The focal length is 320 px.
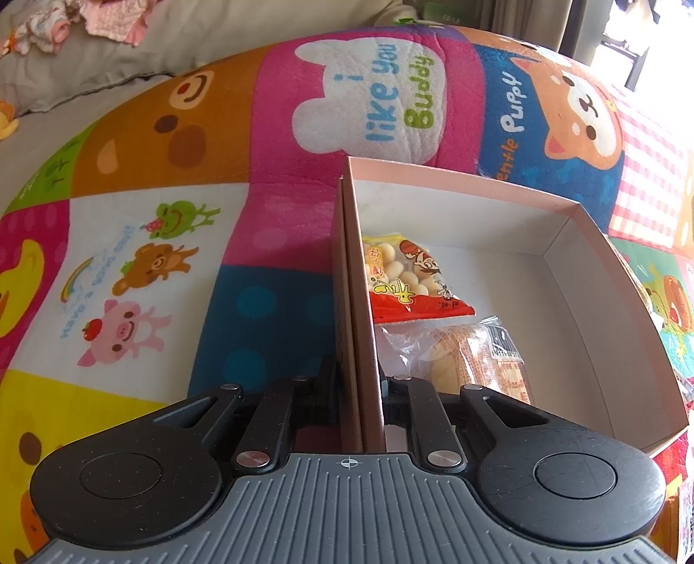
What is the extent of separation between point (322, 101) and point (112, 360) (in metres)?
0.243

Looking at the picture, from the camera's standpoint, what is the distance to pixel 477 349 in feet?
0.473

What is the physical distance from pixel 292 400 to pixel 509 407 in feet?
0.197

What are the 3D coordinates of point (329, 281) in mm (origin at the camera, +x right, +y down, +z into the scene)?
(-12, -3, 202)

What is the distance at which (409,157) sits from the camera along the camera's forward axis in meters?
0.257

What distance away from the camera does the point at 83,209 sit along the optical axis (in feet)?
0.763

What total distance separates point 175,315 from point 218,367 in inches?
1.90

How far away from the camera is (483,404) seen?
78 millimetres

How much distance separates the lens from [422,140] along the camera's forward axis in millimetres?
251

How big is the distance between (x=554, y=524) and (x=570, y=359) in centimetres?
19.9

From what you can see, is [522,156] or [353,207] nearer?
[353,207]

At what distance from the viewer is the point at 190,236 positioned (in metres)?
0.226

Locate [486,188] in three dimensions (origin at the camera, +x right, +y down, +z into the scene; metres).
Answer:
(0.094, -0.067, 0.202)

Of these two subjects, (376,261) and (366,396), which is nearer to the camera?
(366,396)

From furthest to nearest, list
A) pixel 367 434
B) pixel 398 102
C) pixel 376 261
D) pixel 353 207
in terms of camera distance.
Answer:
pixel 398 102, pixel 376 261, pixel 353 207, pixel 367 434

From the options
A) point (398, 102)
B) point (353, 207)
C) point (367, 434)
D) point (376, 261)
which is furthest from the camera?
point (398, 102)

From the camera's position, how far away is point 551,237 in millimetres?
237

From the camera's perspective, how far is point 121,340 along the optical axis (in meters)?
0.163

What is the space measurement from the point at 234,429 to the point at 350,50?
0.297 metres

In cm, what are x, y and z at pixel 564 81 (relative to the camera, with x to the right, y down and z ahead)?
(23.5, -22.5, 24.3)

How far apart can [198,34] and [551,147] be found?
0.850 meters

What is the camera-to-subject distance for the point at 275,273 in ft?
0.665

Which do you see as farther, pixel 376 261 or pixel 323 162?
pixel 323 162
